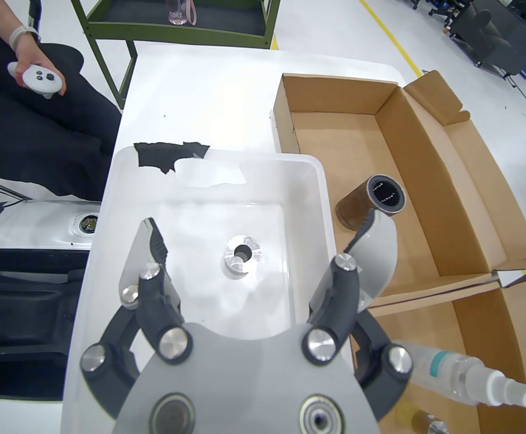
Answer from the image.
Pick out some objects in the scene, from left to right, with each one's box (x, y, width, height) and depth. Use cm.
1. white plastic bin: [61, 147, 275, 287]; 27.4 cm
2. green metal cart: [71, 0, 209, 109]; 77.8 cm
3. black tape: [134, 142, 76, 32]; 18.5 cm
4. silver metal cylinder: [224, 235, 38, 40]; 20.7 cm
5. cardboard box: [274, 71, 252, 238]; 24.1 cm
6. brown cylindrical can: [335, 175, 71, 56]; 24.1 cm

